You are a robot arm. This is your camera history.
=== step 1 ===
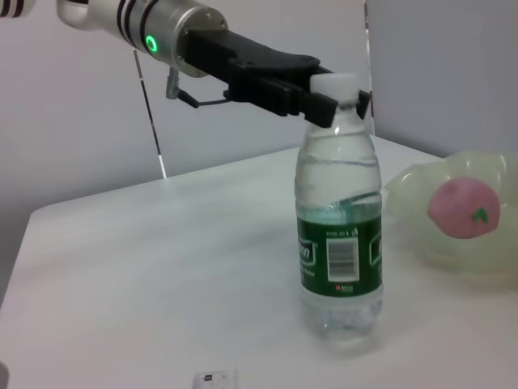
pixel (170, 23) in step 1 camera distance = 0.366 m.
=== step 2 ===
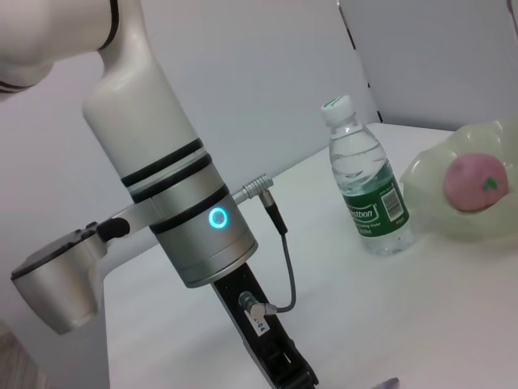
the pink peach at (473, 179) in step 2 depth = 0.530 m.
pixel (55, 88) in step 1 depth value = 0.763 m.
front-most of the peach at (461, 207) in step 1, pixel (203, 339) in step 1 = Pixel (203, 339) in step 1.
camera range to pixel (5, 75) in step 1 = 0.736 m.
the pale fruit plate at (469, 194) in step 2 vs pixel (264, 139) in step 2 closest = The pale fruit plate at (469, 194) in step 2.
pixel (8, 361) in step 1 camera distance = 0.411 m.
